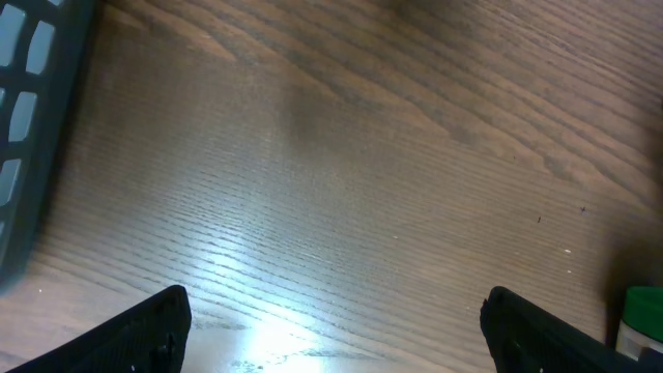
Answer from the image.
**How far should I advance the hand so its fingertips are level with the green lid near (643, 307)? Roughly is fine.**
12 centimeters

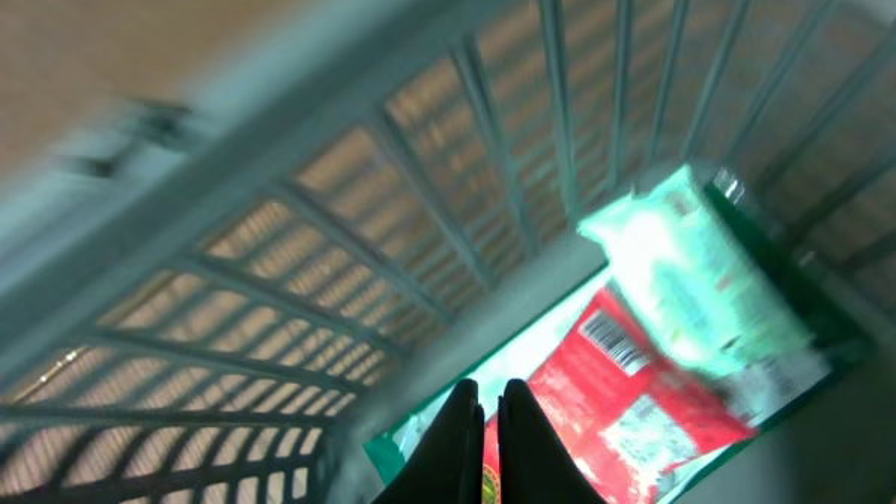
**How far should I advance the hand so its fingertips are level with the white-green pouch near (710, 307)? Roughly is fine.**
17 centimeters

